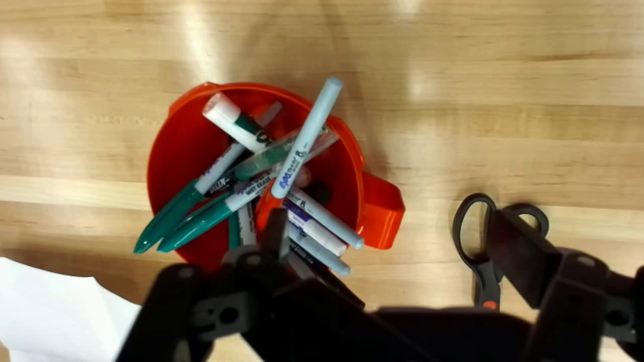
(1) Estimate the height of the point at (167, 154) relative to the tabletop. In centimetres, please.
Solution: 5.6 cm
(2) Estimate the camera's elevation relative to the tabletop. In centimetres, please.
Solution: 28.8 cm
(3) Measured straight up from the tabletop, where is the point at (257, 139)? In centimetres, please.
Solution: 6.0 cm
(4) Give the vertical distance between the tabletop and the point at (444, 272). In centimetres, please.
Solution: 0.0 cm
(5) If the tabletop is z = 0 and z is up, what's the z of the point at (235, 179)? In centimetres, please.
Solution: 6.4 cm
